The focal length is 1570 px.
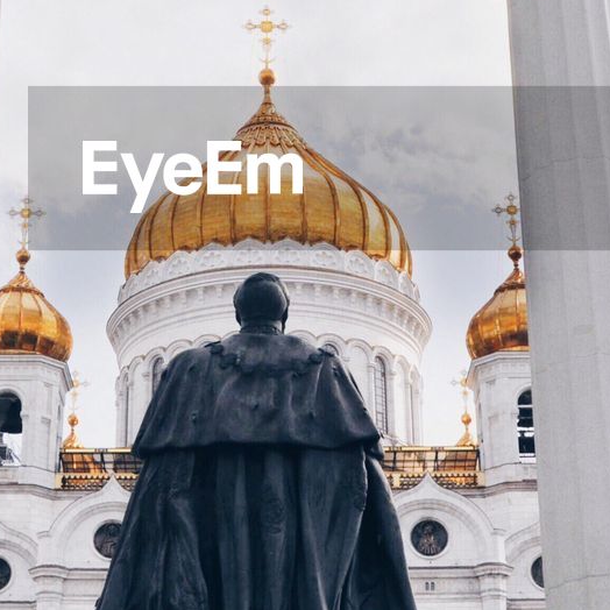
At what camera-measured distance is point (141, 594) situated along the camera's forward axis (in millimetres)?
10162

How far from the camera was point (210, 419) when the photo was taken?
33.6 feet

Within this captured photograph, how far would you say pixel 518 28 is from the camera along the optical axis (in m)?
15.7

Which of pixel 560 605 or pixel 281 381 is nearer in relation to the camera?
pixel 281 381

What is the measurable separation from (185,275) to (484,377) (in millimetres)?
14419

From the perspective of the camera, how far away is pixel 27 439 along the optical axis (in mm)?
66324

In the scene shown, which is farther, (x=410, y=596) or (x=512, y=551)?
(x=512, y=551)

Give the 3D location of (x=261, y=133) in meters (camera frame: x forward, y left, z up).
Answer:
(68.08, 1.90, 7.48)

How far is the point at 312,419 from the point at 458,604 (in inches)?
2074

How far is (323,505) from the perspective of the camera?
10231 millimetres

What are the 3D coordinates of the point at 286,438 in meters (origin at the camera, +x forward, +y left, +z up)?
(10.16, 0.12, -0.85)

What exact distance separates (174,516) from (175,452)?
15.9 inches

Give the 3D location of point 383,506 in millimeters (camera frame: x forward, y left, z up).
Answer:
(10444, -511, -1313)

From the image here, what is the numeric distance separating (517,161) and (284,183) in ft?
161

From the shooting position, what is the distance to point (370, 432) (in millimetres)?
10303

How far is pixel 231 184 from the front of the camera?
57.9 metres

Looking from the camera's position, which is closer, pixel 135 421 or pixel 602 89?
pixel 602 89

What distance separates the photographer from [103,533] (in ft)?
206

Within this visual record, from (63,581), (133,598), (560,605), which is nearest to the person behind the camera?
(133,598)

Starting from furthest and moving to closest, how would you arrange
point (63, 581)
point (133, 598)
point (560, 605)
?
point (63, 581) → point (560, 605) → point (133, 598)

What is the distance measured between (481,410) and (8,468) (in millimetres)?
20214

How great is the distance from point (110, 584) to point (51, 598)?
173 feet

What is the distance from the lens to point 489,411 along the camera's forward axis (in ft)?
223
